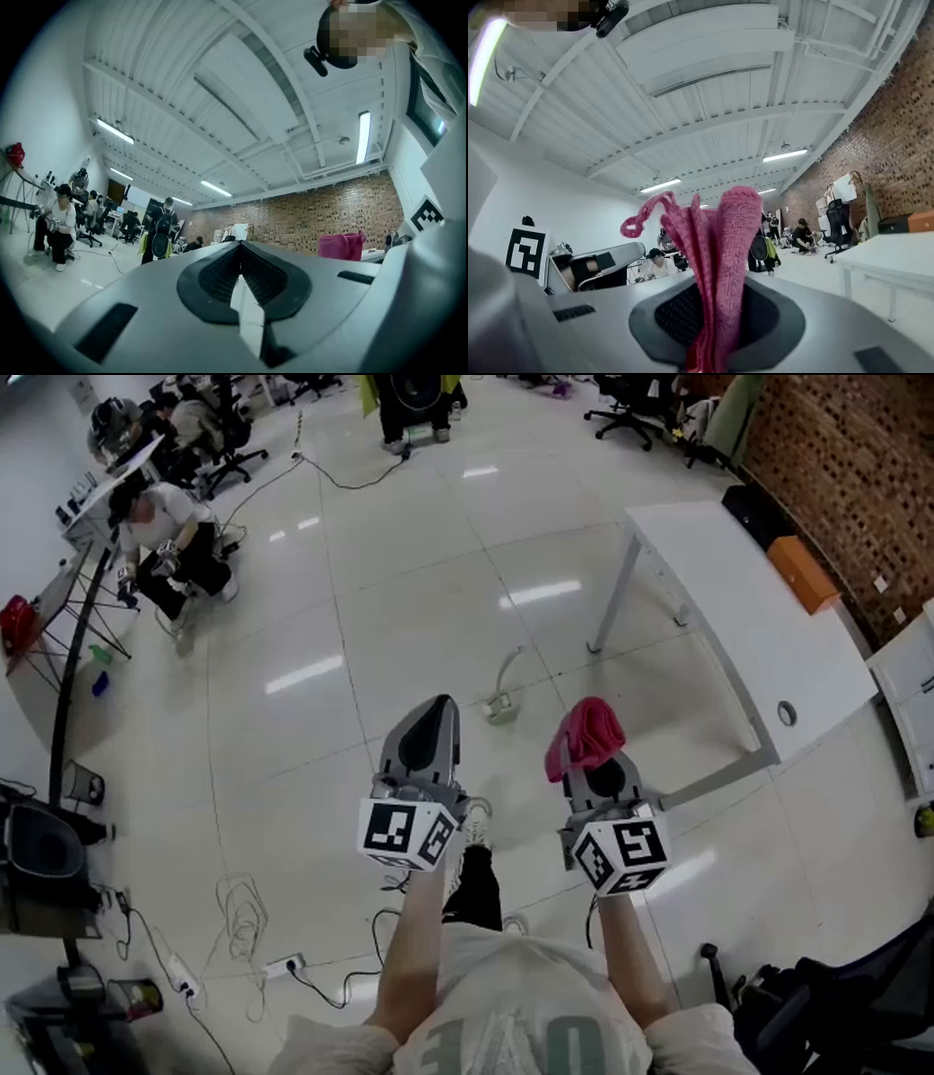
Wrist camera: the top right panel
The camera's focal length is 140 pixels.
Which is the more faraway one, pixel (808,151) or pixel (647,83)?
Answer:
pixel (808,151)
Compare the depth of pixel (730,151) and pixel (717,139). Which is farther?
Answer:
pixel (730,151)
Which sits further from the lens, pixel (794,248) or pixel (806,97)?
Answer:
pixel (794,248)
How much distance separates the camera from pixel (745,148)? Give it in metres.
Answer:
3.25
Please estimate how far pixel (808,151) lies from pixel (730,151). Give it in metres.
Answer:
2.49
